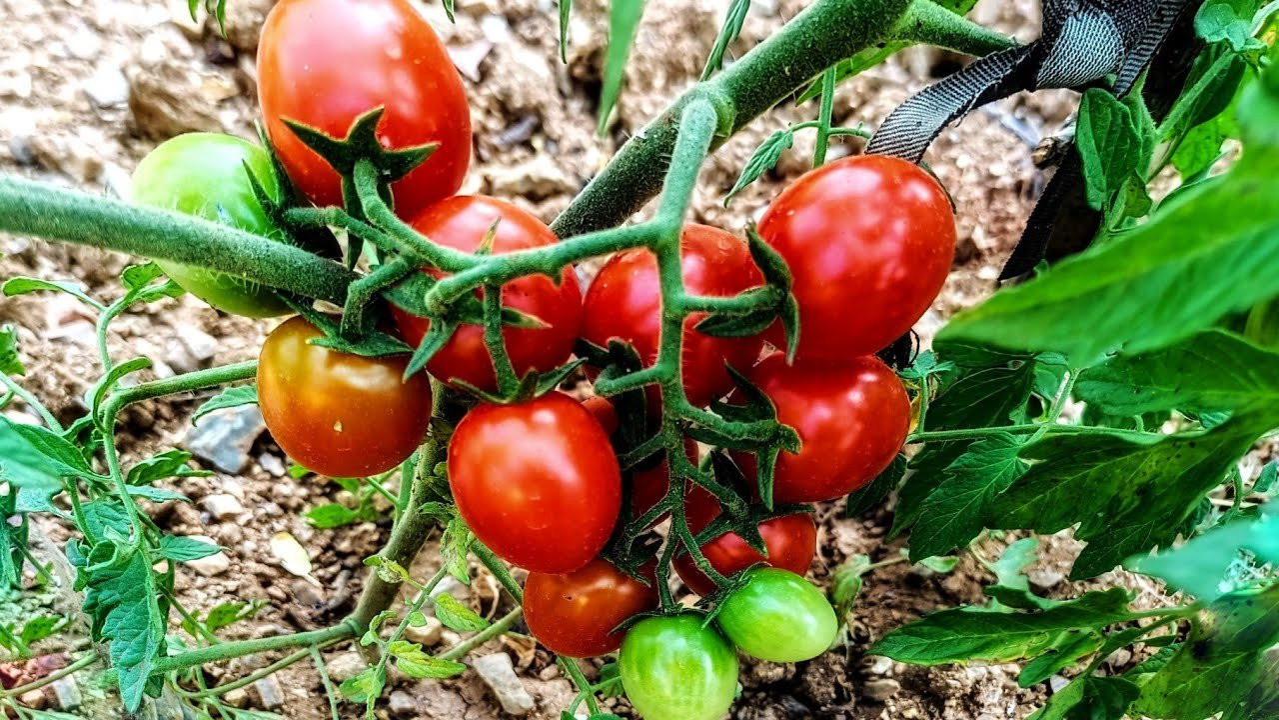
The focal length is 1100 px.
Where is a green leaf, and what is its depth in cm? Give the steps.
Position in the image: (1118, 487)
Edge pixels: (987, 523), (1261, 431)
Span in the image = √((1261 - 987)² + (523 - 431)²) = 289 px
True span ≈ 5.9 cm
Depth = focal length · true span / span in the image = 1100 · 5.9 / 289 = 22.5 cm
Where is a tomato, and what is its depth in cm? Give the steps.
Position in the image: (861, 253)
Edge pixels: (825, 360), (891, 158)
Span in the image = √((891 - 825)² + (360 - 158)²) = 213 px
True span ≈ 4.1 cm
Depth = focal length · true span / span in the image = 1100 · 4.1 / 213 = 21.2 cm
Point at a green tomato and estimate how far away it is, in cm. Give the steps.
Position in the image: (216, 200)
Edge pixels: (188, 133), (250, 317)
Span in the image = √((250 - 188)² + (317 - 133)²) = 194 px
True span ≈ 3.9 cm
Depth = focal length · true span / span in the image = 1100 · 3.9 / 194 = 22.1 cm
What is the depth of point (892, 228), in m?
0.210
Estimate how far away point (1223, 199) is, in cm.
12.9
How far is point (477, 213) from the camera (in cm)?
21.5
